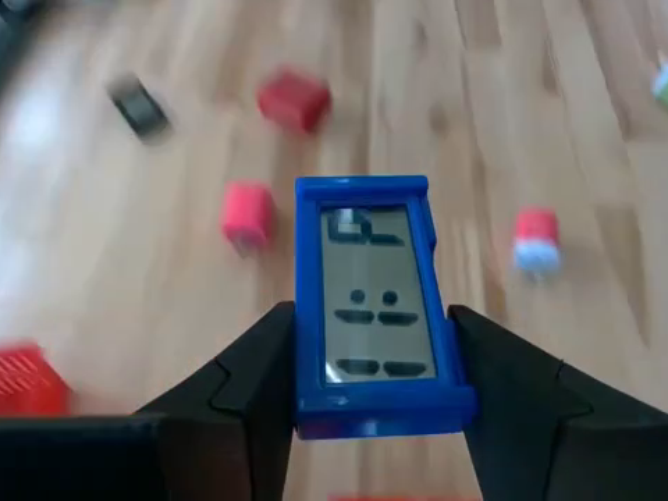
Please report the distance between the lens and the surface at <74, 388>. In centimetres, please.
I'd estimate 32.5 cm.

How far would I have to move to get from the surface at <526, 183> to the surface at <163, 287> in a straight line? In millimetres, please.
About 312 mm, straight-line.

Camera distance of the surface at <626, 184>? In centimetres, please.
About 36.9 cm from the camera.

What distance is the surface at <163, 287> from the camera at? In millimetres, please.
I'd estimate 361 mm.

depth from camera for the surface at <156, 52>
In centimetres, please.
Somewhere near 51.2 cm.

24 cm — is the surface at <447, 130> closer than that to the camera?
No

